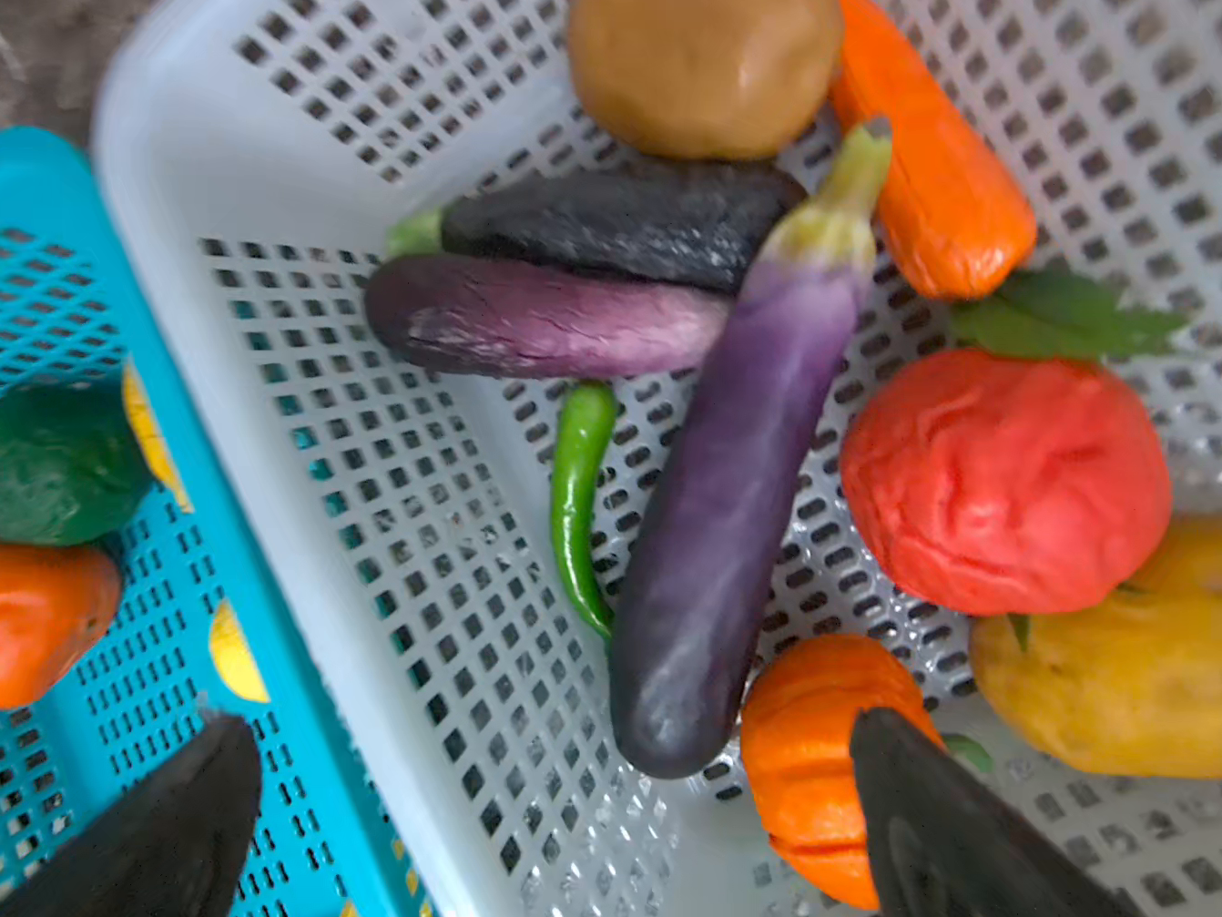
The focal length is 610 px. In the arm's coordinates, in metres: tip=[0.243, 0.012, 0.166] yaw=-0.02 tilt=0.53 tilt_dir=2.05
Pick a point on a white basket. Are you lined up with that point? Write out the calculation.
White basket: pixel (127, 137)
Where the gripper would land: (640, 556)
Error right in the picture: about -0.141 m
Error up in the picture: about 0.121 m
Picture right, in the arm's axes = (cos(yaw), sin(yaw)) = (cos(-0.02), sin(-0.02)) = (1.000, -0.020)
Picture up, in the arm's axes = (-sin(yaw), cos(yaw)) = (0.020, 1.000)
Move = error right * picture right + error up * picture up = -0.141 * (1.000, -0.020) + 0.121 * (0.020, 1.000) = (-0.139, 0.124) m
Target = tip + move = (0.243, 0.012) + (-0.139, 0.124) = (0.104, 0.136) m
Length of the move = sqrt((-0.139)^2 + 0.124^2) = 0.186 m
Lined up (within 0.02 m)? 0.186 >= 0.02, so no
